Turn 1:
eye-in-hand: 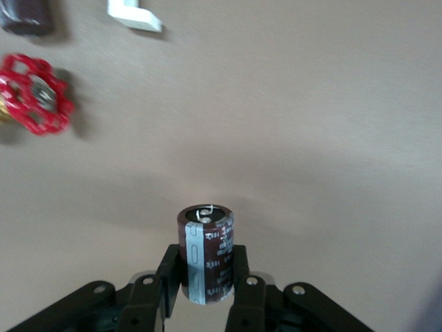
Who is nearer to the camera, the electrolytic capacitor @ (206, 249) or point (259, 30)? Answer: the electrolytic capacitor @ (206, 249)
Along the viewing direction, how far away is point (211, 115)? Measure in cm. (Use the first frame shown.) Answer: 20.6 centimetres
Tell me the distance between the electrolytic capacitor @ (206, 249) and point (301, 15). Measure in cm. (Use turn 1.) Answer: 17.7 centimetres
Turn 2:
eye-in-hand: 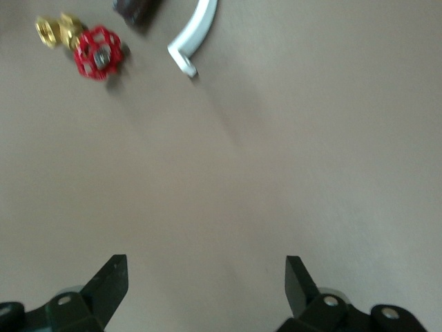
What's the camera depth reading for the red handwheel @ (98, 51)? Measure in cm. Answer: 24.6 centimetres
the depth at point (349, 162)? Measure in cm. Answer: 26.3 centimetres
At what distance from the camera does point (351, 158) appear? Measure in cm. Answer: 26.2 centimetres
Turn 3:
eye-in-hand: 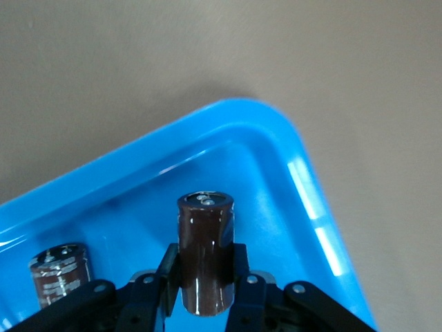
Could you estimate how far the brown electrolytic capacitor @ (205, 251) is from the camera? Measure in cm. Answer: 13.4 centimetres
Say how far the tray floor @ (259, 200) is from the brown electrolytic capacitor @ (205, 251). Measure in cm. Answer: 5.4 centimetres
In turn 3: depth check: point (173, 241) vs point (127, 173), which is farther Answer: point (173, 241)
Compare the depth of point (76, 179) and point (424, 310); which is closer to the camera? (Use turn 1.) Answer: point (76, 179)
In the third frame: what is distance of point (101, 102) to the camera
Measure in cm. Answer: 16.1 centimetres
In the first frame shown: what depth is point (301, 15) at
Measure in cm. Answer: 19.4 centimetres
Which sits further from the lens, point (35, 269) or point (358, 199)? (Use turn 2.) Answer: point (35, 269)
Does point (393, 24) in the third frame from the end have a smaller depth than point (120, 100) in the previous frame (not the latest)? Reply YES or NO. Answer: YES
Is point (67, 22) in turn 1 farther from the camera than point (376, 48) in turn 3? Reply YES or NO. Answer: YES
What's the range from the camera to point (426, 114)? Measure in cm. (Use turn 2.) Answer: 24.2 centimetres
